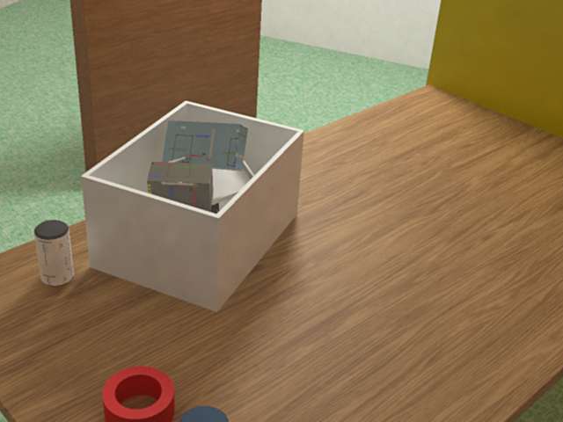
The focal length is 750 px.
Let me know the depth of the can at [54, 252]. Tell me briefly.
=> Approximately 1.45 meters.
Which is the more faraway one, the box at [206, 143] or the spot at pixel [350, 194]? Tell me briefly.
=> the spot at pixel [350, 194]
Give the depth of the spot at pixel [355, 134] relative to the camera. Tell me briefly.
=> Depth: 2.15 meters.
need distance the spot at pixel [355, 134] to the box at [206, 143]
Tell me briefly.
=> Straight line: 0.68 meters.
